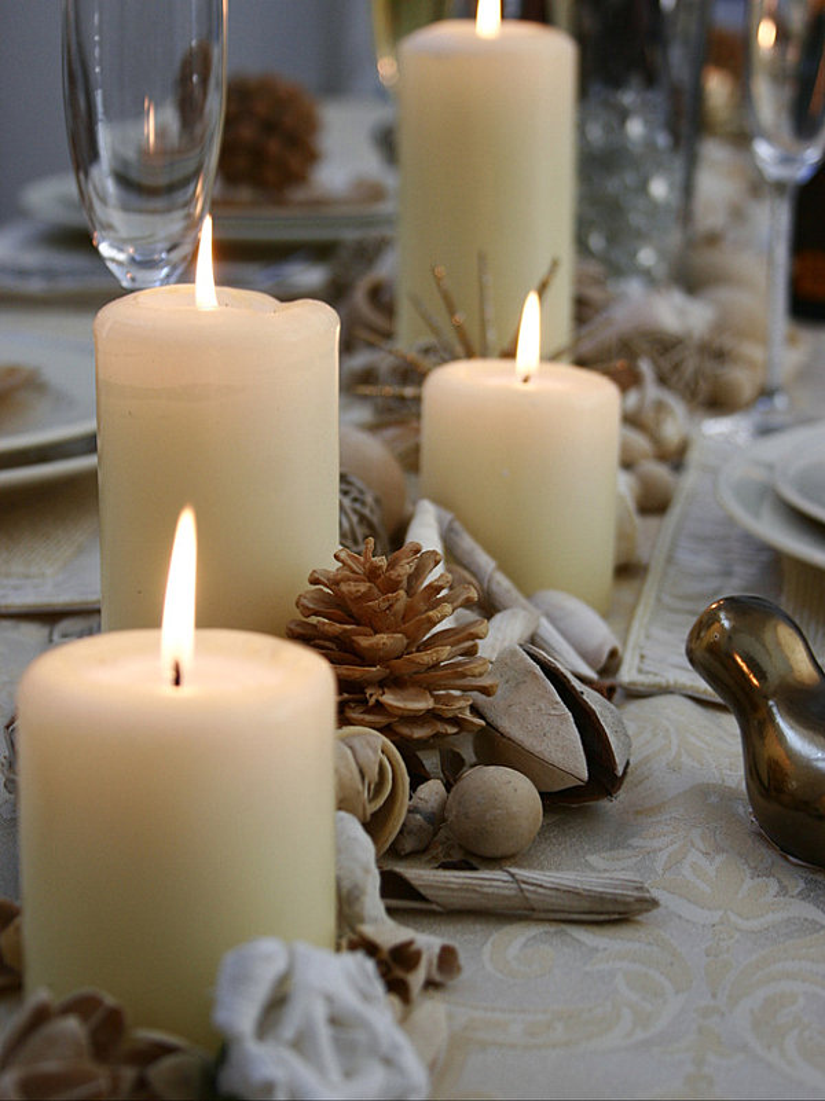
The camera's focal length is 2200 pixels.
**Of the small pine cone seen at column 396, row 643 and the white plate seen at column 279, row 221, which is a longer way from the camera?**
The white plate.

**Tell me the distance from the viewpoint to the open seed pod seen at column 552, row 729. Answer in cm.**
59.3cm.

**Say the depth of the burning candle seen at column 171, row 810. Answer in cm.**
48.4cm.

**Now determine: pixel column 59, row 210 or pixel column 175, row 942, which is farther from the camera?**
Pixel column 59, row 210.

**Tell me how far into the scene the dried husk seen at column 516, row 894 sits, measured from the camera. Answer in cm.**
55.1cm.

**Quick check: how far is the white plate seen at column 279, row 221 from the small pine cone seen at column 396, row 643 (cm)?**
67.1cm.

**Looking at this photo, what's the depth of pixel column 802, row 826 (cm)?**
57.1cm.

